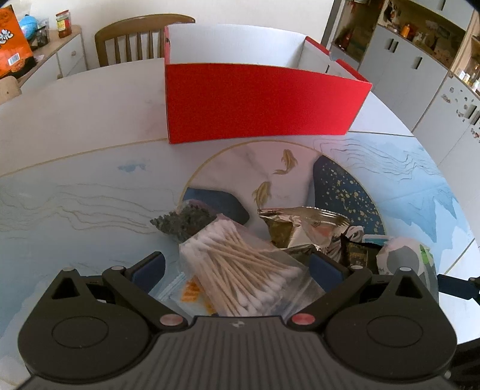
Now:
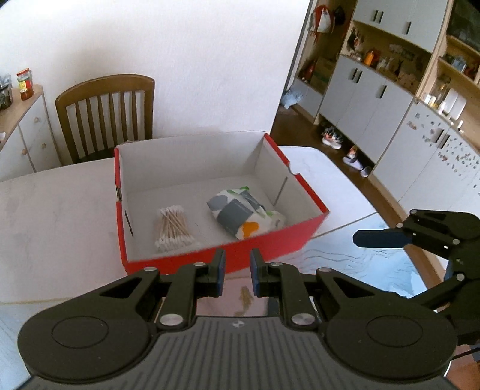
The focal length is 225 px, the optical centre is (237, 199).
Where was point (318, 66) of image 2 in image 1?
[354, 34]
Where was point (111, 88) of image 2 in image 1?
[152, 26]
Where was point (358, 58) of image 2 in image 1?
[395, 30]
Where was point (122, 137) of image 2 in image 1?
hidden
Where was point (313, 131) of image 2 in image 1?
hidden
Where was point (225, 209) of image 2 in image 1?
hidden
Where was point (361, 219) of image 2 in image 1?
[400, 135]
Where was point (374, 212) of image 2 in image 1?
[412, 136]
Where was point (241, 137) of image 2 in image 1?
[284, 35]
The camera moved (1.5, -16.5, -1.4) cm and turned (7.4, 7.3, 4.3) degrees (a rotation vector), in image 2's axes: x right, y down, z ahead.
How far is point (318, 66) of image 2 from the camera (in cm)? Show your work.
In image 1: (354, 34)
Lens distortion: too large to triangulate
Depth by eye ~ 228.9 cm
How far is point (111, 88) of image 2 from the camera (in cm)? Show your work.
In image 1: (152, 26)
Lens distortion: too large to triangulate
Depth by eye ~ 77.9 cm
